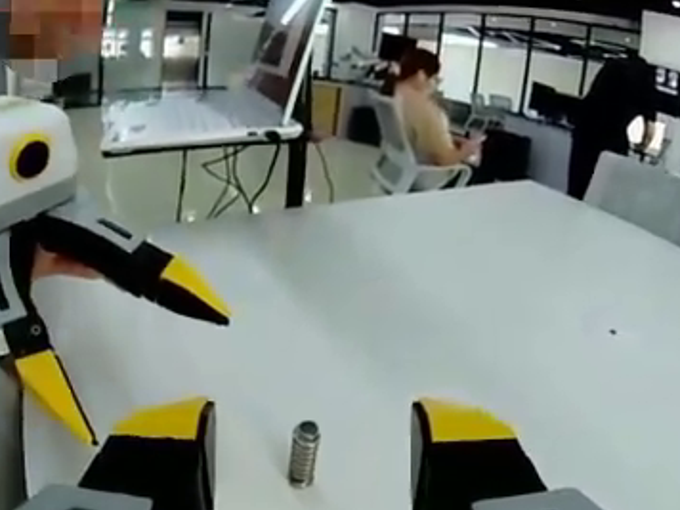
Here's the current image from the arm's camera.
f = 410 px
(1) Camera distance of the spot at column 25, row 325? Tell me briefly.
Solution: It's 14.7 cm away.
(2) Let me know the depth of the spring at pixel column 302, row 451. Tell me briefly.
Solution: It's roughly 22.1 cm from the lens.
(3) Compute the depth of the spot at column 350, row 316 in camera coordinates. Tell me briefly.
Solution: Somewhere near 42.1 cm.
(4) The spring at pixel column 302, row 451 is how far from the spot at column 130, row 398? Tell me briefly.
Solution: It comes to 14.9 cm.
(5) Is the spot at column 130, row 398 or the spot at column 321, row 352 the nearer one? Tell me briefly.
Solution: The spot at column 130, row 398, by the look of it.
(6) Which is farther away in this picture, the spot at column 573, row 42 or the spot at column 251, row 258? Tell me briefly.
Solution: I think the spot at column 573, row 42.
